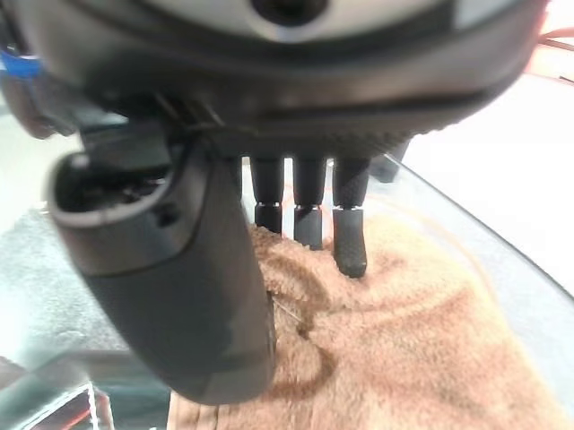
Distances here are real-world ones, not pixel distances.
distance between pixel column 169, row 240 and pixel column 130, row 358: 5.2 in.
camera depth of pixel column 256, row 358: 3.1 in.
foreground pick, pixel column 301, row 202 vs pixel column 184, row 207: Pixel column 184, row 207.
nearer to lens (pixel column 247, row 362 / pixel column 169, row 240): Pixel column 169, row 240.
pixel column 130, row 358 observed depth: 5.8 in.
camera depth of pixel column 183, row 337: 2.6 in.
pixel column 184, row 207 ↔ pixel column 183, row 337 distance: 1.3 in.
